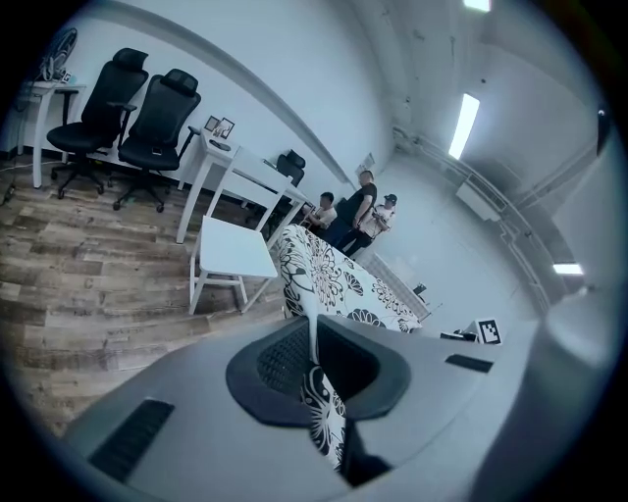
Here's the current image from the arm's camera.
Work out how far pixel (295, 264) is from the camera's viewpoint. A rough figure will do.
12 centimetres
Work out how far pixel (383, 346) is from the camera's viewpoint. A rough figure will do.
6 centimetres
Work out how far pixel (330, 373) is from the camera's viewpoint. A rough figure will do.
9 centimetres
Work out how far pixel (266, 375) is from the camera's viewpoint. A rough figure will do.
6 centimetres
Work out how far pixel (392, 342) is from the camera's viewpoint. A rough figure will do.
6 centimetres
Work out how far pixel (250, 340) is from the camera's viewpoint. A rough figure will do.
7 centimetres
